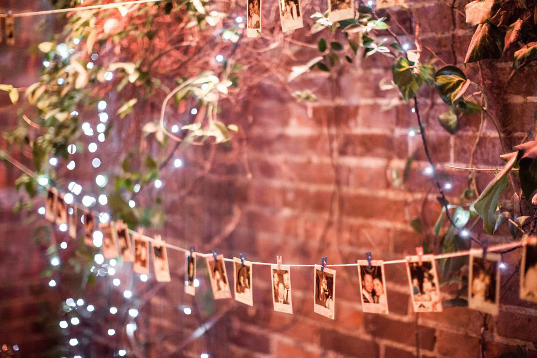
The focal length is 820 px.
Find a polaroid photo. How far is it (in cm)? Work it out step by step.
Location: (484, 283)
Opposite edges: (481, 254), (485, 312)
Size in pixels = sqrt((485 - 481)**2 + (312 - 254)**2) = 58 px
Actual size ~ 8.1 cm
Distance = focal length * actual size / size in pixels = 820 * 8.1 / 58 = 114.5 cm
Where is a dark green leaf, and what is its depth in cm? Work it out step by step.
Location: (486, 43)
Opposite edges: (467, 62), (500, 27)
Size in pixels = sqrt((500 - 467)**2 + (62 - 27)**2) = 48 px
Actual size ~ 7.1 cm
Distance = focal length * actual size / size in pixels = 820 * 7.1 / 48 = 121.3 cm
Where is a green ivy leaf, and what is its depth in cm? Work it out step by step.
Location: (493, 194)
Opposite edges: (483, 227), (510, 152)
Size in pixels = sqrt((510 - 483)**2 + (227 - 152)**2) = 80 px
Actual size ~ 10.9 cm
Distance = focal length * actual size / size in pixels = 820 * 10.9 / 80 = 111.7 cm
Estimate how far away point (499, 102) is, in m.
1.342
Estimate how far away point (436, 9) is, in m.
1.406
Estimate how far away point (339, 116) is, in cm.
157.7
